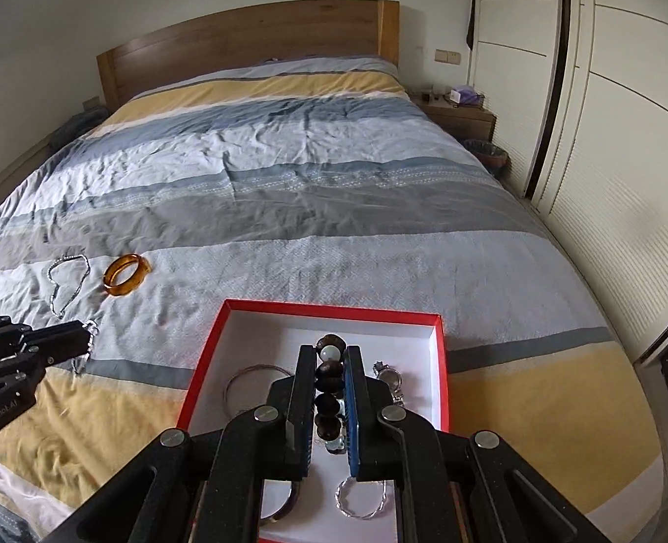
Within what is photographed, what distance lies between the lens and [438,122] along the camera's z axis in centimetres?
137.0

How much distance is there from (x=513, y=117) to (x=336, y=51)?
1.005 meters

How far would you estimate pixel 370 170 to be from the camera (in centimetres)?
55.9

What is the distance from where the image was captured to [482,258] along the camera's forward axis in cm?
36.2

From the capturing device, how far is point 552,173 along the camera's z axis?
1013 millimetres

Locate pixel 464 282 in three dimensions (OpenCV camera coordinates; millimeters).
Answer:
(153, 13, 333)

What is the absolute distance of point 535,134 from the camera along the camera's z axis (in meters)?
1.049

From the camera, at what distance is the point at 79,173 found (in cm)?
70.2

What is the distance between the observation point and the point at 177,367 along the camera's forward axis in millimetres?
265

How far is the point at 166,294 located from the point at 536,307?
1.474 ft

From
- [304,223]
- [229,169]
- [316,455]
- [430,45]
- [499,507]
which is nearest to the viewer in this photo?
[499,507]

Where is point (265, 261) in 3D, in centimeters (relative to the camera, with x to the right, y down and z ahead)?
(-8.3, -1.2, 36.3)

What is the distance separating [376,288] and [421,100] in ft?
4.887

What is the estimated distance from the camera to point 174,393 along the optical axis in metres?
0.247

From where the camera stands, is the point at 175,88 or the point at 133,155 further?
the point at 175,88

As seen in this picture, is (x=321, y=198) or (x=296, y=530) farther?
(x=321, y=198)

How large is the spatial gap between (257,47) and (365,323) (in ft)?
5.617

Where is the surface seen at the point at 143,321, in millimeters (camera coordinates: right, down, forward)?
(-224, 58, 304)

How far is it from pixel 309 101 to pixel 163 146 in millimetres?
560

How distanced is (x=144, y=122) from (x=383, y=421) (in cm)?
147.2

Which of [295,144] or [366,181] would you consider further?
[295,144]

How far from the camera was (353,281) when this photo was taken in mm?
337

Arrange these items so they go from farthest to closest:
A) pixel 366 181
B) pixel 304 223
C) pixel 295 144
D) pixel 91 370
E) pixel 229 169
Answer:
pixel 295 144 → pixel 229 169 → pixel 366 181 → pixel 304 223 → pixel 91 370
